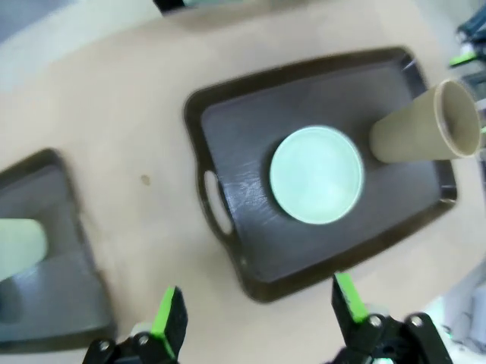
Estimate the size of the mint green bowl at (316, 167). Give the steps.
True span ~ 13.7 cm
Edges: (317, 126), (317, 224)
Apparent span = 224 - 126 = 98 px
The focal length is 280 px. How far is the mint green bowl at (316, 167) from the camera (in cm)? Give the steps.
Depth = focal length * true span / apparent span = 280 * 13.7 / 98 = 39.1 cm
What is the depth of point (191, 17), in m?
0.356
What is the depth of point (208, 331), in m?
0.346
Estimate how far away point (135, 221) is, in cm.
33.2
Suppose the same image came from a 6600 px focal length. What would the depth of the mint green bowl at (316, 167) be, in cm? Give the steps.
Depth = focal length * true span / apparent span = 6600 * 13.7 / 98 = 922.7 cm
